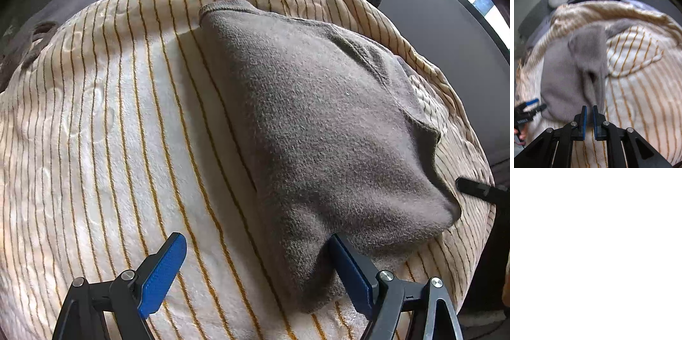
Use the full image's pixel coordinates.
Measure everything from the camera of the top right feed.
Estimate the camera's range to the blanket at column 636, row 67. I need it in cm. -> 15.6 cm
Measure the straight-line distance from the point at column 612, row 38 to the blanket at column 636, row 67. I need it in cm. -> 11.1 cm
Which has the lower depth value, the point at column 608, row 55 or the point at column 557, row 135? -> the point at column 557, row 135
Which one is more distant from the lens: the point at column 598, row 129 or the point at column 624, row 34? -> the point at column 624, row 34
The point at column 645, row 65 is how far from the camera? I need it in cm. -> 15.1 cm
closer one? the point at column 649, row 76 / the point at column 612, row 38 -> the point at column 649, row 76
